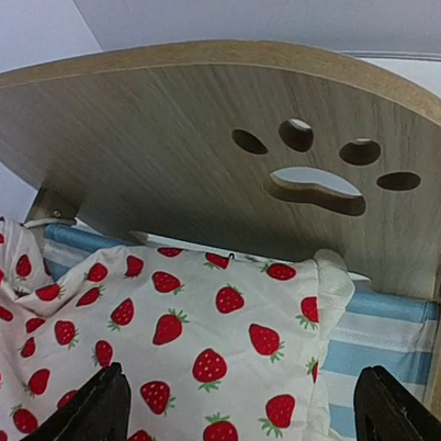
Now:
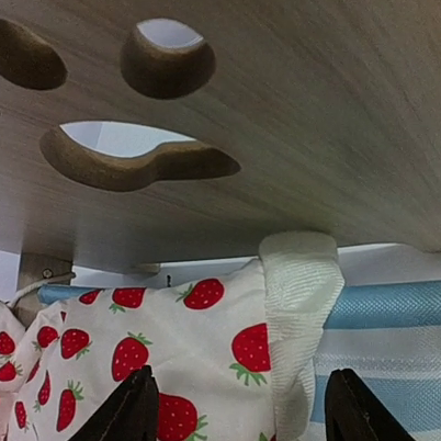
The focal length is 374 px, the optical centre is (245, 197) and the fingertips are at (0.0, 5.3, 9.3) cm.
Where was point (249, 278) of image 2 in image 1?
[310, 269]
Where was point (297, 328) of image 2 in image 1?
[335, 304]
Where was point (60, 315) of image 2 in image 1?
[126, 258]
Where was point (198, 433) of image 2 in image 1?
[279, 351]
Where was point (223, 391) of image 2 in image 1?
[292, 330]
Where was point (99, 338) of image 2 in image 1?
[194, 283]
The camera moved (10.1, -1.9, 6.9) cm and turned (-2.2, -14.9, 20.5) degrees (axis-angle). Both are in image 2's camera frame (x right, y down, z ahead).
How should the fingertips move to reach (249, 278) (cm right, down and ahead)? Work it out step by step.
In image 1: (310, 269)
Lens distortion: small
Without the rotation = (310, 269) rotated by (2.2, 14.9, -20.5) degrees = (436, 212)
Disparity in x = 436 - 249 = 187 px
Pixels from centre = 436 - 245 = 191 px
Depth = (focal length * move right - pixels from centre * move ahead) / disparity = (374 * 10.1 - 191 * 6.9) / 187 = (3777.4 - 1317.9) / 187 = 2459.5 / 187 = 13.2 cm
Right of the camera = (x - centre x) * depth / focal length = (249 - 245) * 13.2 / 374 = 0.1 cm
Down from the camera = (y - centre y) * depth / focal length = (278 - 197) * 13.2 / 374 = 2.9 cm
From the fingertips = (right, down, depth) - fingertips = (0.1, 2.9, 13.2) - (0.0, 5.3, 9.3) = (0.1, -2.4, 3.9) cm
Would the fingertips close on that exact spot? no
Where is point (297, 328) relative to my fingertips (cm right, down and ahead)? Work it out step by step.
In image 1: (335, 304)
Lens distortion: small
Without the rotation = (335, 304) rotated by (2.2, 14.9, -20.5) degrees = (479, 240)
Disparity in x = 479 - 297 = 182 px
Pixels from centre = 479 - 245 = 234 px
Depth = (focal length * move right - pixels from centre * move ahead) / disparity = (374 * 10.1 - 234 * 6.9) / 182 = (3777.4 - 1614.6) / 182 = 2162.8 / 182 = 11.9 cm
Right of the camera: about 1.8 cm
Down from the camera: about 4.4 cm
From the fingertips = (right, down, depth) - fingertips = (1.8, 4.4, 11.9) - (0.0, 5.3, 9.3) = (1.8, -0.9, 2.6) cm
Would the fingertips close on that exact spot? no
